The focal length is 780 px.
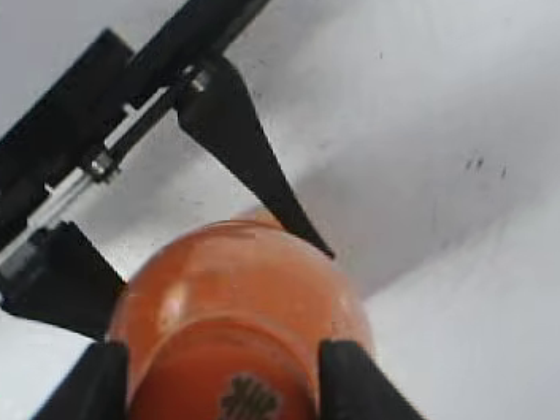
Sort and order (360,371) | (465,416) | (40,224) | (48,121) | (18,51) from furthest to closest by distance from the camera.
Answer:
(465,416) → (40,224) → (48,121) → (18,51) → (360,371)

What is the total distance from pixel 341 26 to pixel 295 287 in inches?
9.07

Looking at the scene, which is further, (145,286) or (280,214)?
(280,214)

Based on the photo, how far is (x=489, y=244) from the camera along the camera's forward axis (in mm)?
361

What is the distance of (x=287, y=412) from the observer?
0.113m

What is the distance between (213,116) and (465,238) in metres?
0.165

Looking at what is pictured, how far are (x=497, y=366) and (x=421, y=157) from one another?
4.01 inches

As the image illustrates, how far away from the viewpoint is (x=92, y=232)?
14.33 inches

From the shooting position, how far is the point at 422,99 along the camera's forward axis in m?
0.363

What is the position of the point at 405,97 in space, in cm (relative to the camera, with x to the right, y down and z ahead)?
(5.7, -5.1, 36.3)

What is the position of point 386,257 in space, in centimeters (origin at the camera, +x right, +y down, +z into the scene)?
(4.9, 2.2, 36.2)

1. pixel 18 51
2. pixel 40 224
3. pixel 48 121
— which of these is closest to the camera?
pixel 18 51

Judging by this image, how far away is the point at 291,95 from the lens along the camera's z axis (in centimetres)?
36.4

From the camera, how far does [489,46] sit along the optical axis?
0.361 metres

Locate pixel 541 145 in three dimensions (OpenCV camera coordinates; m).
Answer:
(0.117, -0.029, 0.361)

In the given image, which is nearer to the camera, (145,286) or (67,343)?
(145,286)

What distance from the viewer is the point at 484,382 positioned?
1.183ft

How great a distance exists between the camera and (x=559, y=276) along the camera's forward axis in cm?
36.0

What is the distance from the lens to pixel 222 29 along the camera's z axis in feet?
0.813

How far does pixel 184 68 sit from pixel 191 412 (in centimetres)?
15.0

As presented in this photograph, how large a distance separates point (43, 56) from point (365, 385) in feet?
0.331

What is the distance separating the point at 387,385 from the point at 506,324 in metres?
0.275

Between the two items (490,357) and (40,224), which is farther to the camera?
(490,357)
